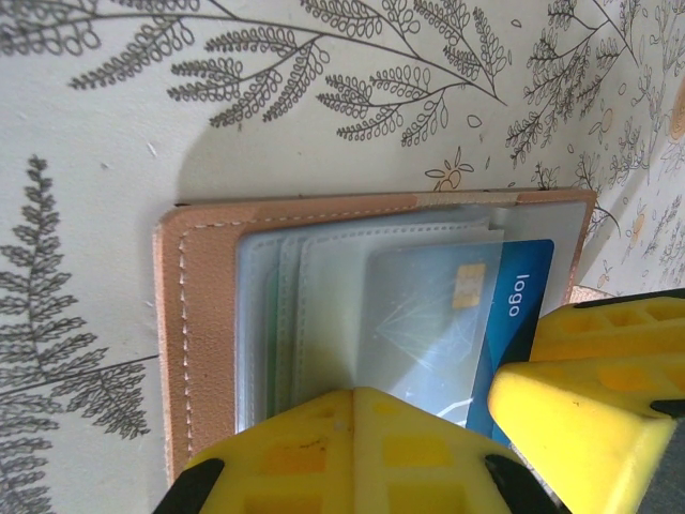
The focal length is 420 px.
Looking at the point at (514,407) and the point at (309,198), the camera sits closer to the point at (309,198).
The range from the camera to the point at (155,334) is 2.8 inches.
The distance from the camera to the point at (271,441) is 2.7 inches.
Seen from the camera, the point at (286,114) lies at a depth of 2.9 inches.
